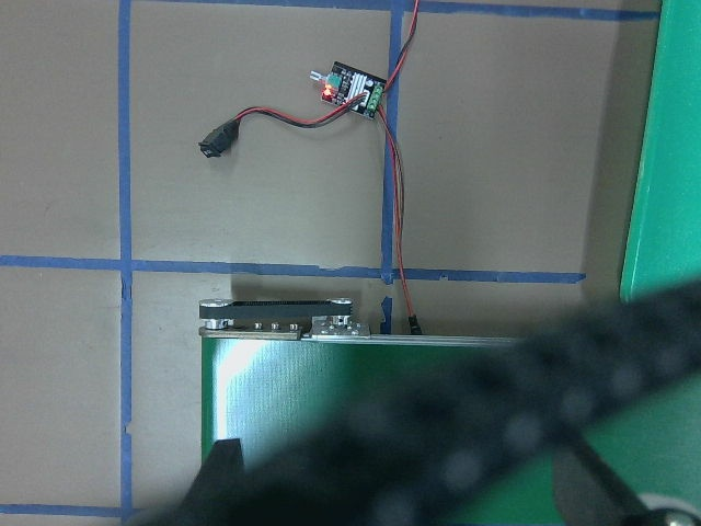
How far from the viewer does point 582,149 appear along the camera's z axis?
1.527 feet

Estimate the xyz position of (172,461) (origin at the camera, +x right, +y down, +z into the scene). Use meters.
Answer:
(-0.172, 0.187, 0.482)

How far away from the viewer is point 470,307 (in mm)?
475

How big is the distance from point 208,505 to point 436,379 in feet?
0.19

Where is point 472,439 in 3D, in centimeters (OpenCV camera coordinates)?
(2.5, 3.7, 10.8)

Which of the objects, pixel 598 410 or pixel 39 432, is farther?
pixel 39 432

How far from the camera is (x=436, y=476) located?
104 millimetres

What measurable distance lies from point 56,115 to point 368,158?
0.930 feet

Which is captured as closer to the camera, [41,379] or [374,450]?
[374,450]

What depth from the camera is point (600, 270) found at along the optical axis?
0.47 m

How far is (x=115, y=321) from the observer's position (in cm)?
47.1

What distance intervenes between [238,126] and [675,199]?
0.41 meters

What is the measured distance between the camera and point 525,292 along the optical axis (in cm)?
47.5

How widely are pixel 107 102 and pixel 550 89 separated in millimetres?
399

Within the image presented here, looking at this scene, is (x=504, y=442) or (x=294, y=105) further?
(x=294, y=105)

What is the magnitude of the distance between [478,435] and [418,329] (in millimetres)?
366

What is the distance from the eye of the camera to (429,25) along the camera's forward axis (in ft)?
1.49

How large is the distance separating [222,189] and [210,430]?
0.21 metres

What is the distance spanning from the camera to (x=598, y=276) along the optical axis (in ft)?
1.56

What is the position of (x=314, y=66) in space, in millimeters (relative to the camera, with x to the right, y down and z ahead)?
(-35, -178, 455)

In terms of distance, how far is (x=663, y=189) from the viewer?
0.47 metres
